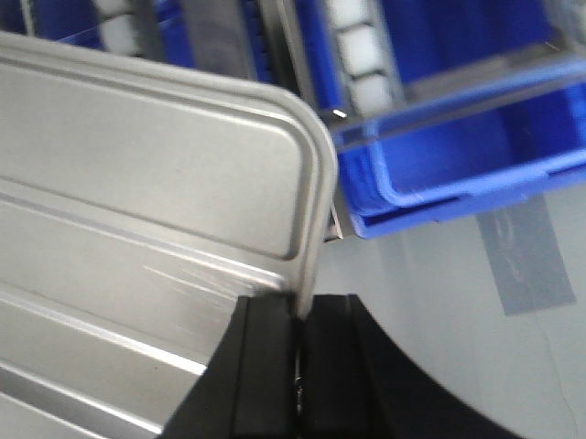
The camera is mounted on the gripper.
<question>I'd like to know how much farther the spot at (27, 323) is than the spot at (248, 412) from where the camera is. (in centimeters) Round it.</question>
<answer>9</answer>
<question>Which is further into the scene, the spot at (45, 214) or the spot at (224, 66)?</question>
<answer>spot at (224, 66)</answer>
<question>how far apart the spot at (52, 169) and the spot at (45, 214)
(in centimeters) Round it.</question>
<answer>2</answer>
